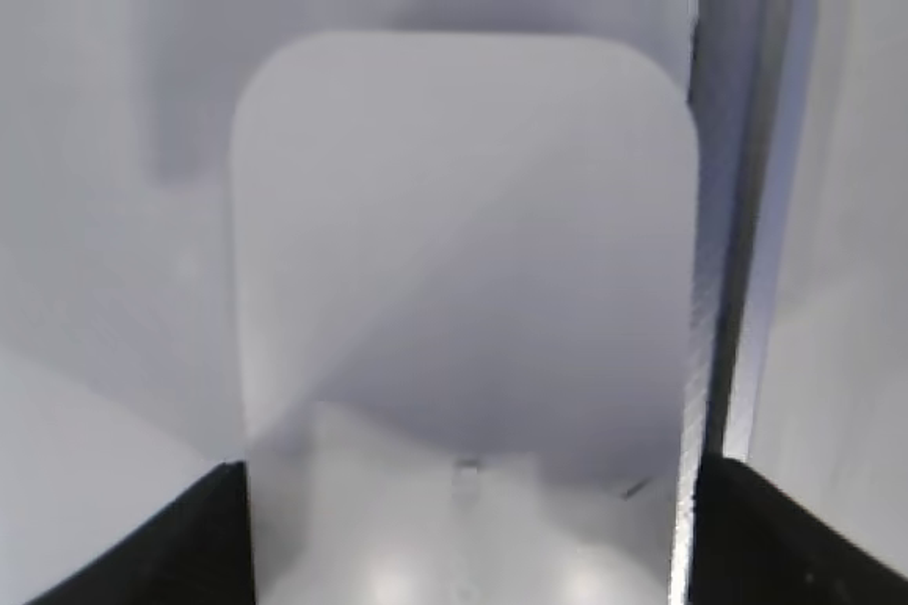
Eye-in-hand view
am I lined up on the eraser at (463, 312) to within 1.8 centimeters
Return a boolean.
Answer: False
